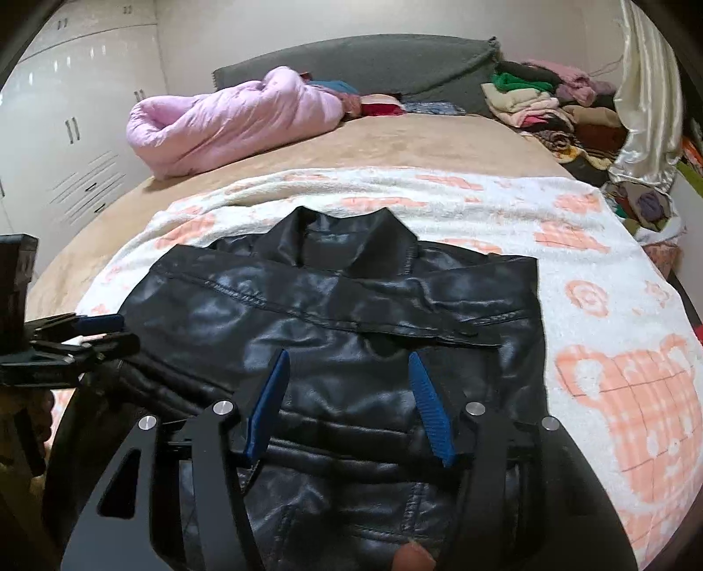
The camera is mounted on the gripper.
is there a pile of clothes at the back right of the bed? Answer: yes, there is
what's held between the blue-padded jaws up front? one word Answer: Nothing
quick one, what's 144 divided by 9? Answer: 144 divided by 9 is 16.
Give an estimate of the distance between the tan bed at (395, 141) and pixel (362, 399). Measure in inches. Answer: 33.3
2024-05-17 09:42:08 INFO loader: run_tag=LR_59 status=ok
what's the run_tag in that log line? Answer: LR_59
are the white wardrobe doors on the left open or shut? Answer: shut
